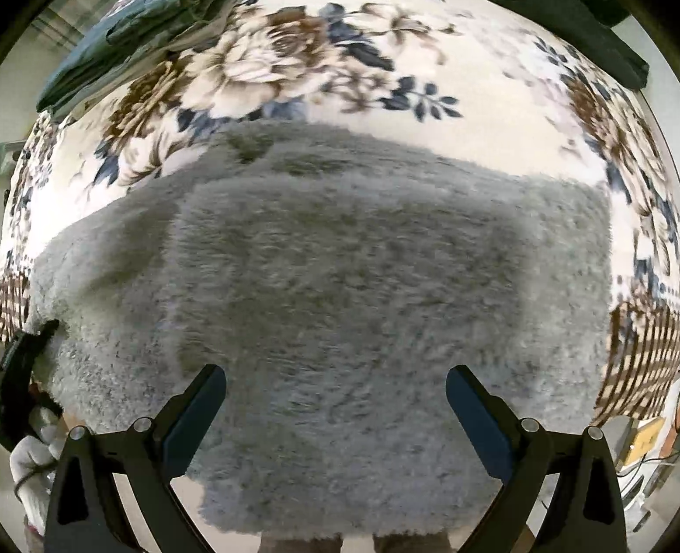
Input: Camera distance of the surface at (544, 342)?
Output: 12.9 cm
Input: Does the gap between the lens and the surface at (533, 113) exceed 40 cm?
Output: no
Input: Distance of the surface at (376, 191) from camera < 20 cm?
Output: yes
Input: What's the camera depth reading for the surface at (455, 125)?
Output: 20.6 cm
Input: depth of the surface at (266, 314)
Output: 13.8 cm
Input: Distance between the surface at (376, 191) and the surface at (533, 113) please
Output: 25.2 cm
Input: What's the camera depth reading for the surface at (267, 490)?
Output: 12.7 cm
Input: If you measured straight from the surface at (266, 314) to the surface at (267, 490) with a ruler, what would you get?
Output: 11.6 cm
